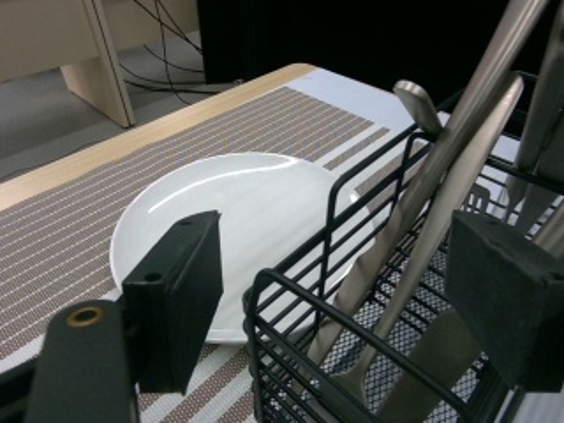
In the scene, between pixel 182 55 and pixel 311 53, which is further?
pixel 182 55

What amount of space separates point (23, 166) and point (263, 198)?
5.134 feet

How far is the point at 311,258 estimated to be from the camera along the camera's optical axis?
294 mm

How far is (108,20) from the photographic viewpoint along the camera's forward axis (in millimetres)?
1476

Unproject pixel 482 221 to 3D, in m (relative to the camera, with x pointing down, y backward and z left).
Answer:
(0.002, -0.091, -0.049)

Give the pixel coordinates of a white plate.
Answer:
[222, 212]

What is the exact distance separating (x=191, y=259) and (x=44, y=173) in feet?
1.369

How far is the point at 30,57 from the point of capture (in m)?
1.383

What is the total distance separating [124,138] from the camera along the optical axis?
47.6cm

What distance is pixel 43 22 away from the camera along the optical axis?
135.4 cm

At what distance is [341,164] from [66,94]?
2075mm

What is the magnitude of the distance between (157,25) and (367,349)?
1.760m

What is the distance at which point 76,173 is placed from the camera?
16.26 inches

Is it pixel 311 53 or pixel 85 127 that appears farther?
pixel 85 127

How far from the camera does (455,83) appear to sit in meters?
1.103

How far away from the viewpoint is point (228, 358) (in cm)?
24.2

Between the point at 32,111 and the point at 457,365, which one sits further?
the point at 32,111

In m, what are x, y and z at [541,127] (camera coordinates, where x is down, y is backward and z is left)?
(-0.024, -0.106, -0.076)
